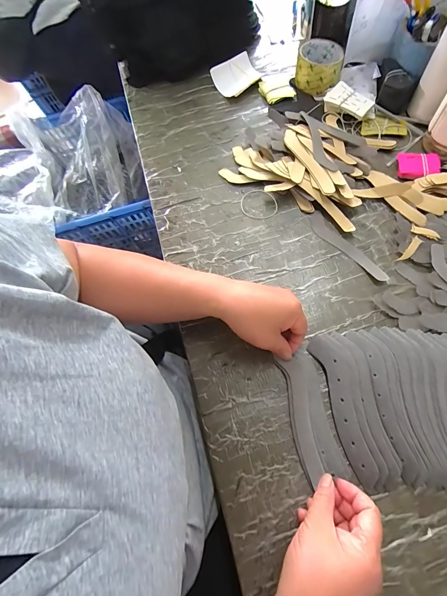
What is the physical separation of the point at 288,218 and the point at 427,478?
0.369m

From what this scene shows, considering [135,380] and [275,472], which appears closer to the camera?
[135,380]

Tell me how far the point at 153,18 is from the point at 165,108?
0.157 metres

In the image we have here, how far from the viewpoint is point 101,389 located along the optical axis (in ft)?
0.825

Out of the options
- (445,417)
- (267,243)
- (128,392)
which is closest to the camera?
(128,392)

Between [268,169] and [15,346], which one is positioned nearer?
[15,346]

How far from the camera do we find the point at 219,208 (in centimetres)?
48.0

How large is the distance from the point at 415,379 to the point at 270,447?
0.620 feet

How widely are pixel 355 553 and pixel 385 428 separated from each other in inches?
4.86

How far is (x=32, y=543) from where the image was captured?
197mm

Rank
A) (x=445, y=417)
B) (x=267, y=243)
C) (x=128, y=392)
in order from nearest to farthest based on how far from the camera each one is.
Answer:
(x=128, y=392), (x=445, y=417), (x=267, y=243)

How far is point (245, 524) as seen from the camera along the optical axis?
0.348 m

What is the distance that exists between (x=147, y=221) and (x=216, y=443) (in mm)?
605

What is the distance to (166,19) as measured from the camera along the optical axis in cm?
52.3

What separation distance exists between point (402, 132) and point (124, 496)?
0.626 metres

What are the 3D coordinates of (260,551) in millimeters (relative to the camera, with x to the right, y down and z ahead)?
(43, 254, 339)

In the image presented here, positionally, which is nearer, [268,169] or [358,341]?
[358,341]

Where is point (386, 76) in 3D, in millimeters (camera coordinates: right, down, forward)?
(291, -399, 445)

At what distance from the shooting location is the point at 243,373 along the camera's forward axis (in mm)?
396

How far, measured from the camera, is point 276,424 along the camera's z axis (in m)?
0.371

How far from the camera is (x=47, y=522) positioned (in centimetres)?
20.4

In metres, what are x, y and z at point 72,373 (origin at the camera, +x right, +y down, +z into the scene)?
(-0.105, 0.050, 0.240)

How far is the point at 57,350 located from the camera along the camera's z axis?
0.241 m
